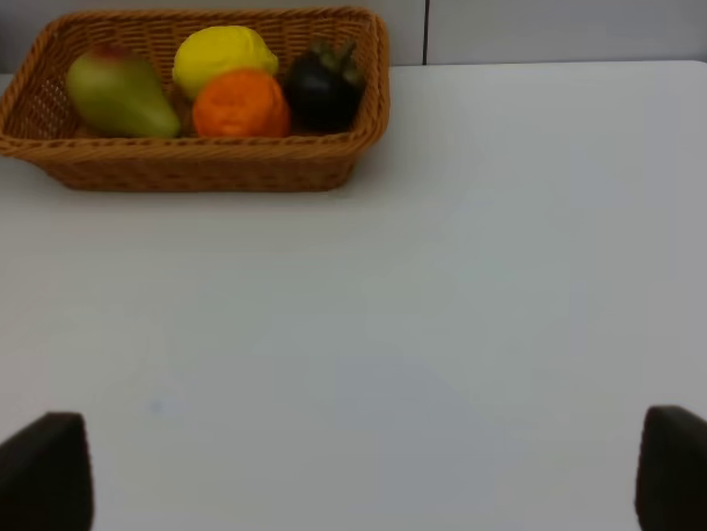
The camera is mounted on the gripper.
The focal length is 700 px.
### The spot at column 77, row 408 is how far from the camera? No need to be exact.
The depth is 42 centimeters.

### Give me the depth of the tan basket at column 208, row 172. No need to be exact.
It's about 52 centimeters away.

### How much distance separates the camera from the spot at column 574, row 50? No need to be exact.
The depth is 66 centimeters.

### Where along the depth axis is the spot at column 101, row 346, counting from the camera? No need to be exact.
Estimated at 45 centimeters.

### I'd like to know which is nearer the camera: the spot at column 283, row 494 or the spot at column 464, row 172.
The closer one is the spot at column 283, row 494.

